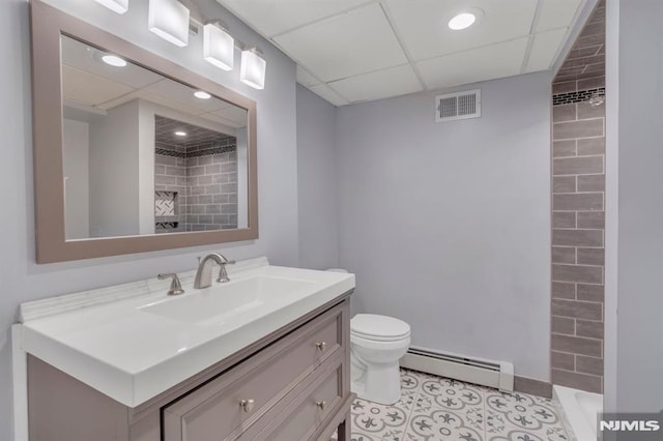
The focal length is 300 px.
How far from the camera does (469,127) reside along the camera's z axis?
2.29 m

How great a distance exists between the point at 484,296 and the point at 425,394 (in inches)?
33.0

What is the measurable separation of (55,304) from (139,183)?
0.47 metres

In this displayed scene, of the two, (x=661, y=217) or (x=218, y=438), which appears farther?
(x=661, y=217)

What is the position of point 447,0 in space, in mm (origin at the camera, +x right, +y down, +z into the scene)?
(540, -1030, 1394)

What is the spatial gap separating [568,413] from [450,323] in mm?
827

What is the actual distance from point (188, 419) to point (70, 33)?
113 cm

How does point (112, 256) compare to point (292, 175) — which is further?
point (292, 175)

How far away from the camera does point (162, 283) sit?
1.13 metres

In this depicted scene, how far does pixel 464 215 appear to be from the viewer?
7.63 feet

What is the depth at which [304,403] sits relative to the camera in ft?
3.47

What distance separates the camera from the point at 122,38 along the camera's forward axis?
1.03 metres

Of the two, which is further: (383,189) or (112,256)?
(383,189)

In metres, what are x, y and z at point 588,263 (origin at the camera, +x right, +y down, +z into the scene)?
(1.71, 0.29, 1.98)

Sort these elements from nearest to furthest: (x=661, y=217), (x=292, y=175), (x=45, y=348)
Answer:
(x=45, y=348)
(x=661, y=217)
(x=292, y=175)

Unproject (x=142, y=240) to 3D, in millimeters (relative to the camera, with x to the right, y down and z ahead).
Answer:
(-691, 74, 1088)

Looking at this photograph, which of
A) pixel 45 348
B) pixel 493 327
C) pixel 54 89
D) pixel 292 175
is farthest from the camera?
pixel 493 327

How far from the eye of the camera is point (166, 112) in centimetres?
121

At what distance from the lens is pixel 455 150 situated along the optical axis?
2344 millimetres

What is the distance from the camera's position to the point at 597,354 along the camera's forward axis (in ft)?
6.42

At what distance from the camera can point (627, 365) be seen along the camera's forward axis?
1.07 metres

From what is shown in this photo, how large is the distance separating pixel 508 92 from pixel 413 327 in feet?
6.42

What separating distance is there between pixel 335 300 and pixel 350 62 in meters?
1.56
